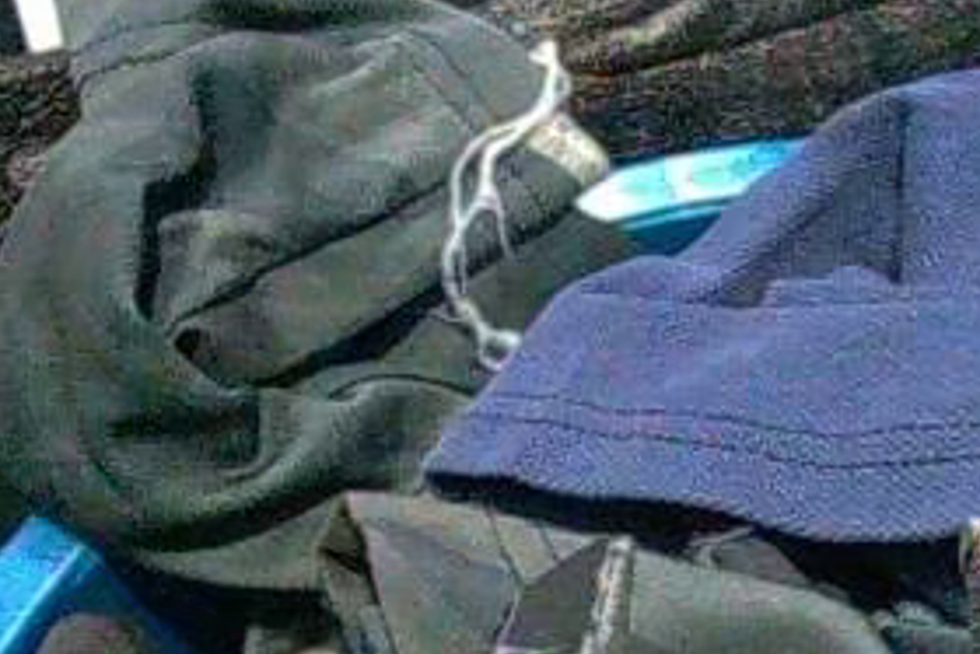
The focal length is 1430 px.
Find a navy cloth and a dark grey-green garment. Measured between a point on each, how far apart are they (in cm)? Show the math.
Navy cloth: pixel (845, 368), depth ≈ 19.5 cm
Dark grey-green garment: pixel (225, 351), depth ≈ 21.5 cm
Gap across the image ≈ 9.0 cm
Depth gap = 21.5 - 19.5 = 2.0 cm
Straight-line distance = √(gap across the image² + depth gap²) = √(9.0² + 2.0²) = 9.2 cm
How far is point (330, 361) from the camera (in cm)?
22.8
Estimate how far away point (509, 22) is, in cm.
25.6
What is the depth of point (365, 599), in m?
0.184
